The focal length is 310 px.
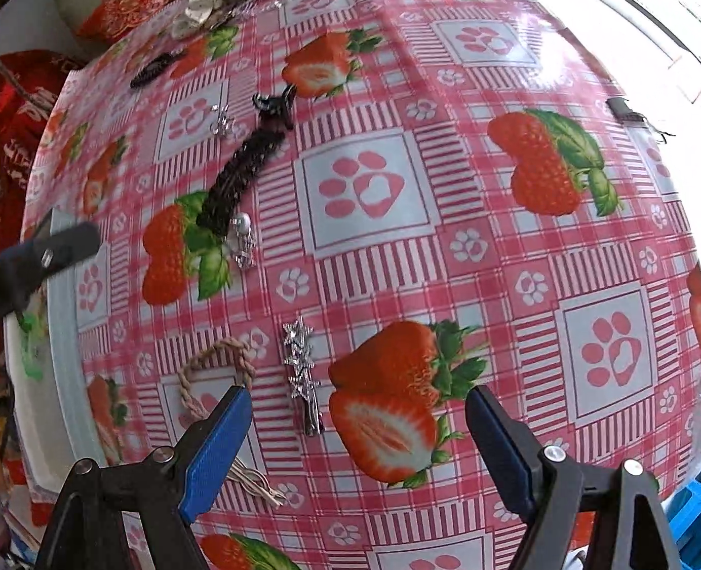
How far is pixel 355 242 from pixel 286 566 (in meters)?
0.214

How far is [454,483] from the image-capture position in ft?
0.441

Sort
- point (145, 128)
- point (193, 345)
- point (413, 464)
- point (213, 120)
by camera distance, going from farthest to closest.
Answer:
1. point (145, 128)
2. point (213, 120)
3. point (193, 345)
4. point (413, 464)

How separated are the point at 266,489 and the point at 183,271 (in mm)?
149

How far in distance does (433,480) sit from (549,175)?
18.7 cm

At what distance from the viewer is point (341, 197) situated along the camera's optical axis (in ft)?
0.566

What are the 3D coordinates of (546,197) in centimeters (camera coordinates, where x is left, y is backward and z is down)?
(-11.3, -15.0, -5.3)

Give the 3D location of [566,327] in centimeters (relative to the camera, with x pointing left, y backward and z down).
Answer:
(-11.6, -13.7, 2.0)

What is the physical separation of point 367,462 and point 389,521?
4.1 cm

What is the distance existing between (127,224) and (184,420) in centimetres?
16.6

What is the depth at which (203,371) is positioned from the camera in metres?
0.174

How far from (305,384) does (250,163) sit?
139mm

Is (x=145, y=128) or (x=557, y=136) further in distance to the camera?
(x=145, y=128)

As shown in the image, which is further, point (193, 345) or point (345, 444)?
point (193, 345)

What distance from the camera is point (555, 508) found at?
0.044 meters

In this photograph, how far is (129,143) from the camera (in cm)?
23.3

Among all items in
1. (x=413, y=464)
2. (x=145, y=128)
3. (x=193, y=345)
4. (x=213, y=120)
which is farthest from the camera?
(x=145, y=128)

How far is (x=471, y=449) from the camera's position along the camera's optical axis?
137 mm

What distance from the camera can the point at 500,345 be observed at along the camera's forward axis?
14.3 centimetres

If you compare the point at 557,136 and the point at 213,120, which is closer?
the point at 557,136

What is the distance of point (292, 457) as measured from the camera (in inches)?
6.08

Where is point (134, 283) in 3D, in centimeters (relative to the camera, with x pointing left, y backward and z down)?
(16.6, -19.8, -0.4)

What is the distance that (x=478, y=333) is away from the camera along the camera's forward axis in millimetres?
147
